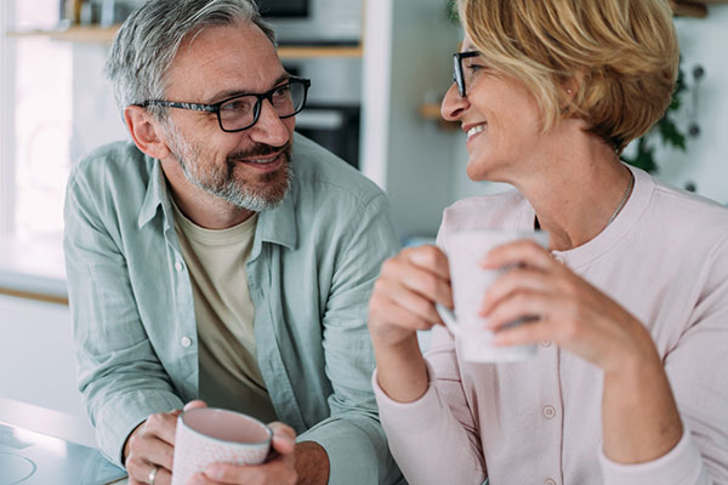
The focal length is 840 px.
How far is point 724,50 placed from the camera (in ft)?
8.35

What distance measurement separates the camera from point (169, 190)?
1551 mm

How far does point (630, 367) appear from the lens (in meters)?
0.77

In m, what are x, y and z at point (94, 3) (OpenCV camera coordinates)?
(-1.22, -1.08, 3.80)

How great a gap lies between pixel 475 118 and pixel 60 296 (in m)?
1.98

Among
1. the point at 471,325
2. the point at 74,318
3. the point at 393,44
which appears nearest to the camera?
the point at 471,325

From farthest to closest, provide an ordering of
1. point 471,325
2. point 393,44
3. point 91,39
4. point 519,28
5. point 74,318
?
point 91,39 → point 393,44 → point 74,318 → point 519,28 → point 471,325

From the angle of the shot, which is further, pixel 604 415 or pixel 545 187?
pixel 545 187

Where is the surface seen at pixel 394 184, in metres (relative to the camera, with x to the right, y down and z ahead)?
(0.11, -0.21, 3.07)

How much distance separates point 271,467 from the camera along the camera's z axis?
0.81 m

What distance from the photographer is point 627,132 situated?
3.71 ft

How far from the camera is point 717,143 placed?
8.46ft

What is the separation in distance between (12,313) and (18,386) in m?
0.26

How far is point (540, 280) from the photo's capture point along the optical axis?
705 millimetres

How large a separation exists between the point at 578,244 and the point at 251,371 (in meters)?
0.67

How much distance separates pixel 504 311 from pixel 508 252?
5 centimetres

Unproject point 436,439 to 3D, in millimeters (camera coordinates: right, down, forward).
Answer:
(92, 251, 1071)

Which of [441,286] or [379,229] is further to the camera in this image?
[379,229]

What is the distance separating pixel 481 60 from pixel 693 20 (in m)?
1.79

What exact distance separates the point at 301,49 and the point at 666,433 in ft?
8.54

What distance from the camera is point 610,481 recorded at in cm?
84

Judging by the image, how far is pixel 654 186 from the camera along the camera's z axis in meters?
1.10
